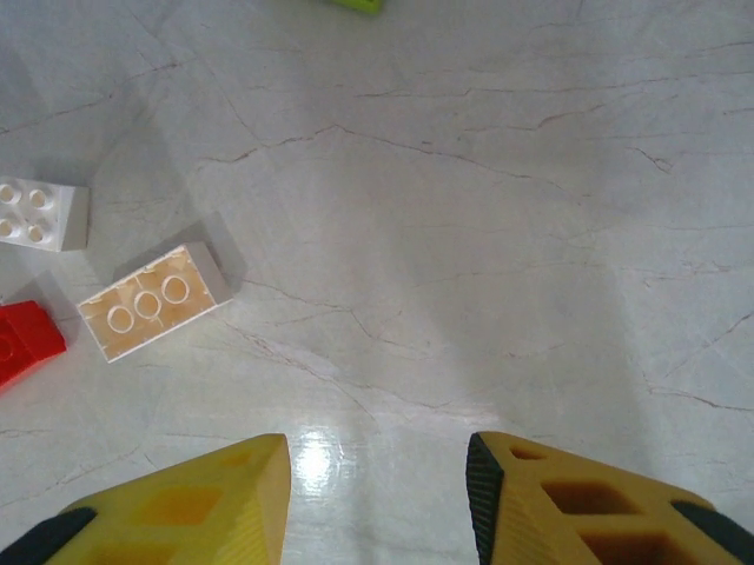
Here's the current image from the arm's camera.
<question>If a bug swapped left and right in a detector, which object would it wrongly call the right one, the upturned cream lego at [154, 300] or the red brick at [24, 341]?
a: the upturned cream lego
b: the red brick</question>
<answer>b</answer>
<question>Which half of the photo should I crop off to keep the upturned cream lego at [154, 300], left or right?
a: left
b: right</question>
<answer>b</answer>
